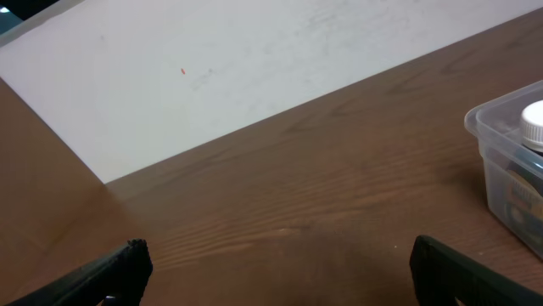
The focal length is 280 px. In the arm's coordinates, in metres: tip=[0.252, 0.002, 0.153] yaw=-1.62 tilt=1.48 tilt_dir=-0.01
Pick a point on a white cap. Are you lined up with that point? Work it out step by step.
White cap: pixel (530, 110)
Where the gripper would land if it went straight down: below the image
Gap right in the image ~ 0.153 m
Gap up in the image ~ 0.096 m
Image right, in the arm's axes = (cos(yaw), sin(yaw)) = (cos(-1.62), sin(-1.62)) = (-0.049, -0.999)
Image up, in the arm's axes = (-sin(yaw), cos(yaw)) = (0.999, -0.049)
Move = gap right * image right + gap up * image up = 0.153 * (-0.049, -0.999) + 0.096 * (0.999, -0.049) = (0.088, -0.158) m
Target = tip + move = (0.252, 0.002) + (0.088, -0.158) = (0.340, -0.156) m
Length of the move = sqrt(0.088**2 + (-0.158)**2) = 0.181 m
Lined up (within 0.02 m)? 0.181 >= 0.02, so no
